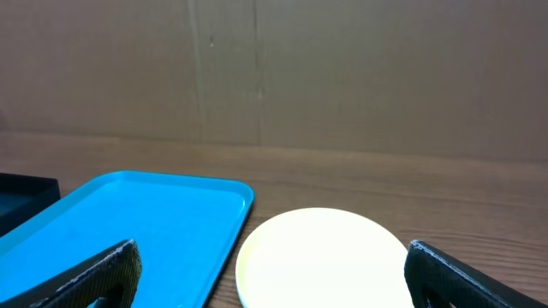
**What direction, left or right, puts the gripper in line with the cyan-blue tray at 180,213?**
left

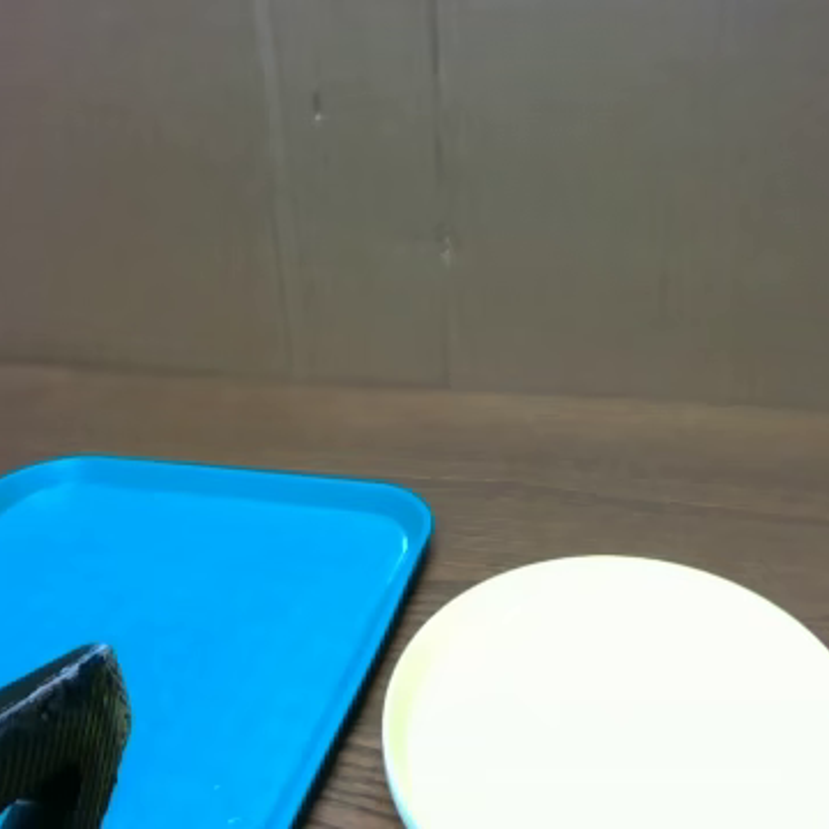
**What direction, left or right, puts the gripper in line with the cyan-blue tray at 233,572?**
left

